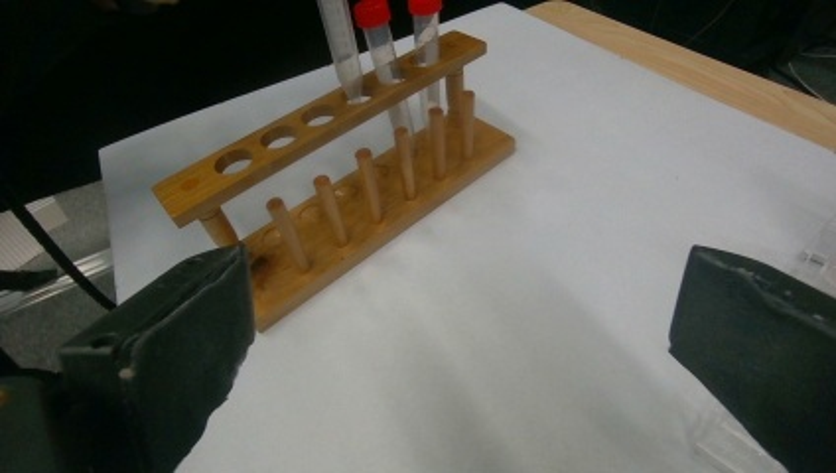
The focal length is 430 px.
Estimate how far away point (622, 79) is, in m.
0.412
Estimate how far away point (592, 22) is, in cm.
54.1
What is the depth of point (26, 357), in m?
1.051
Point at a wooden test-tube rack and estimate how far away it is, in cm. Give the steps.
Position in the image: (320, 235)
Opposite edges: (307, 102), (399, 233)
Span in pixels = sqrt((399 - 307)**2 + (233 - 102)**2) = 160 px
Physical span ~ 10.5 cm
Distance = focal length * physical span / span in pixels = 430 * 10.5 / 160 = 28.2 cm
